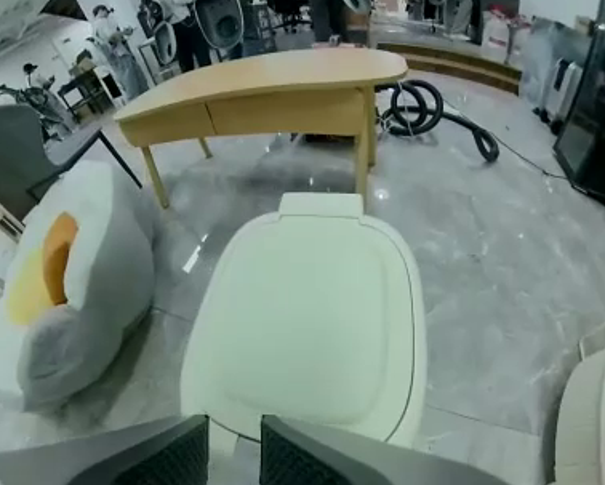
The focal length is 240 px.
I'm trying to tell which is farther from the camera, the spot at 408,172 or the spot at 274,312.

spot at 408,172

The spot at 277,218 — depth, in inches? Just the number.

11.9

How far back from the lens is the spot at 64,207, in inches? Just the number.

23.4

Any idea how far the spot at 117,138 is from the spot at 277,218, in inches? Just the number.

104.9

How far back from the spot at 13,272 is the spot at 117,138 along the optical axis, in inches? Just the number.

56.1

